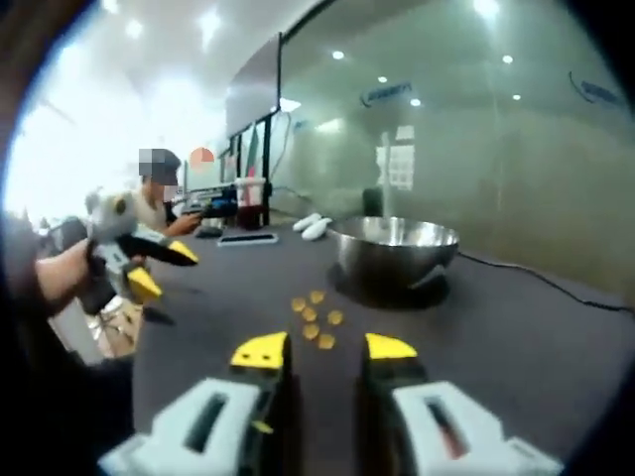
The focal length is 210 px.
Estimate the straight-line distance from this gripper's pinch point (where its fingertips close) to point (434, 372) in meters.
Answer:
0.104

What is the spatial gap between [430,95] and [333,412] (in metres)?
0.804

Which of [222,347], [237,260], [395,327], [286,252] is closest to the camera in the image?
[222,347]

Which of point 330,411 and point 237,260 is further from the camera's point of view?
point 237,260

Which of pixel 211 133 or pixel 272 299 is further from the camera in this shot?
pixel 211 133

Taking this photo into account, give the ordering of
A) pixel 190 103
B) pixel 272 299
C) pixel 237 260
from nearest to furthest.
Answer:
pixel 272 299
pixel 237 260
pixel 190 103

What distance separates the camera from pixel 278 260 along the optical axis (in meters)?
0.422

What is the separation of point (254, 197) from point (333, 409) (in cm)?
67.7

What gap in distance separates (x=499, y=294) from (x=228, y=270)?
0.484 meters

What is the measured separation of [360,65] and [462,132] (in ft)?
1.896

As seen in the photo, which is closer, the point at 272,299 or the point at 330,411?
the point at 330,411

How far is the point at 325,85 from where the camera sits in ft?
2.972

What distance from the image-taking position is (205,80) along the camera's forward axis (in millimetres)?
2349

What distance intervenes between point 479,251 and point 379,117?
60.8 cm

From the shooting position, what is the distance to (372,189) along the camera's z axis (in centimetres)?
82.0

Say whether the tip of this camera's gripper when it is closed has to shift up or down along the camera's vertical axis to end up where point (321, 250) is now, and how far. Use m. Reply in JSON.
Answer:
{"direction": "up", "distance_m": 0.031}

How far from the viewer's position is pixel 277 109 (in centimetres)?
62.6

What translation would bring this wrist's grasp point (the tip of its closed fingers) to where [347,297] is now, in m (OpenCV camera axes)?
(0.020, 0.023, 0.153)

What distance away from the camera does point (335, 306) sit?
0.256 m

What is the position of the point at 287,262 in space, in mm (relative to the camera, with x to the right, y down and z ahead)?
(-75, 44, 408)

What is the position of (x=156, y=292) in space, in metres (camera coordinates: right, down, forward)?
(-0.175, 0.054, 0.160)

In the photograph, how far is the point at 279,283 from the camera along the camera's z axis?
318mm

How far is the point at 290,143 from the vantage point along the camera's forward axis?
1.291m

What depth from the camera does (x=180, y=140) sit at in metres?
2.794

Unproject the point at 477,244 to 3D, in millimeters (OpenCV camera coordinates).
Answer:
(451, 12, 500)

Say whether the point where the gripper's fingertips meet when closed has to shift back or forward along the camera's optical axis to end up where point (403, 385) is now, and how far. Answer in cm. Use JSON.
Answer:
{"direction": "back", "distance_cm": 6.9}

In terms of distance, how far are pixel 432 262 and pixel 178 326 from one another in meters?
0.302
